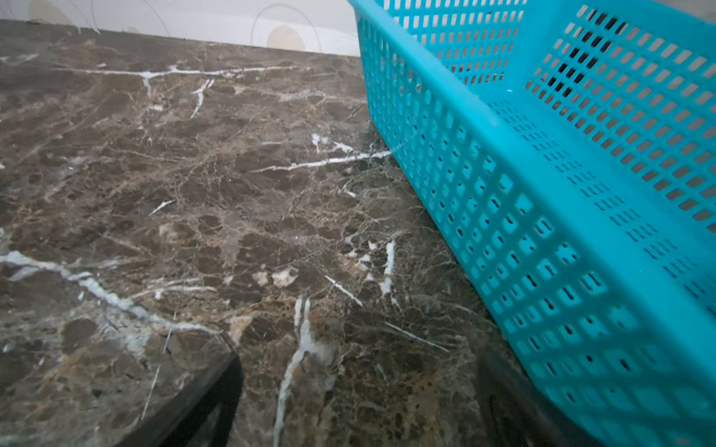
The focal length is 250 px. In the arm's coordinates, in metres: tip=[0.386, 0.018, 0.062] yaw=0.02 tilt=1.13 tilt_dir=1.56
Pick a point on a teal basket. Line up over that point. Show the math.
Teal basket: at (542, 232)
Where the gripper would land: (348, 384)
Offset right in the image: about 0.069 m
Offset up in the image: about 0.036 m
Image right, in the arm's axes = (cos(yaw), sin(yaw)) = (cos(0.02), sin(0.02)) = (1.000, 0.020)
Image up, in the arm's axes = (-sin(yaw), cos(yaw)) = (-0.020, 1.000)
Move = offset right * image right + offset up * image up = 0.069 * (1.000, 0.020) + 0.036 * (-0.020, 1.000) = (0.068, 0.037) m
Goal = tip + move = (0.386, 0.018) + (0.068, 0.037) = (0.454, 0.055) m
Distance to move = sqrt(0.068^2 + 0.037^2) = 0.077 m
Lined up already (within 0.02 m)? 0.077 >= 0.02, so no
